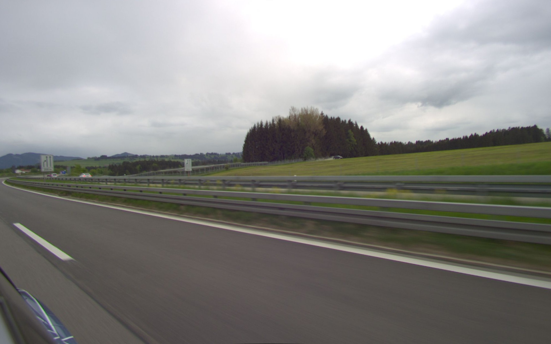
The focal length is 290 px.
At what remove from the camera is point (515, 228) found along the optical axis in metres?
4.65

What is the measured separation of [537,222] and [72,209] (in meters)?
15.9

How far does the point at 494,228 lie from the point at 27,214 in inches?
585

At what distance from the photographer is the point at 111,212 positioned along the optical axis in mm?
11719

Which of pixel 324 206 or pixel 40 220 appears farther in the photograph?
pixel 40 220

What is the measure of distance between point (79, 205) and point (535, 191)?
18219 mm

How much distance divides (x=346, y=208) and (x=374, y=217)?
24.8 inches

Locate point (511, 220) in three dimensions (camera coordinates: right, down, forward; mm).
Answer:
(3879, 774, 4622)

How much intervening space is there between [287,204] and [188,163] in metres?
44.0

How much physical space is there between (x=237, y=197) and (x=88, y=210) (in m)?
7.17

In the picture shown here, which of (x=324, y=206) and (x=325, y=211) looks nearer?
(x=325, y=211)

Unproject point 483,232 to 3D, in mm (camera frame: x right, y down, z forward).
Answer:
(3574, 1010, 4824)

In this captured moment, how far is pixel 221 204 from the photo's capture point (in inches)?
370

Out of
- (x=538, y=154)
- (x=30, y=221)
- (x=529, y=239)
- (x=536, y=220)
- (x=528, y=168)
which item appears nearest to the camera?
(x=529, y=239)

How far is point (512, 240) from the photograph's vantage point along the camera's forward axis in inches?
185

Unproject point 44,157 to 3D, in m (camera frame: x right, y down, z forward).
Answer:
(-27.80, -1.66, 35.18)

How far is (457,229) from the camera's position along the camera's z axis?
5.07 m

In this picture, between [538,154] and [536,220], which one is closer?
[536,220]

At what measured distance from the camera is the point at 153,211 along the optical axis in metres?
11.7

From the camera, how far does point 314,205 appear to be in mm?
8392

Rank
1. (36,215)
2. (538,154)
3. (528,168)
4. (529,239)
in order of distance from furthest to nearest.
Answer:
(538,154), (528,168), (36,215), (529,239)

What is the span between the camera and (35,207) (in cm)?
1367

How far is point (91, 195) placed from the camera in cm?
1818
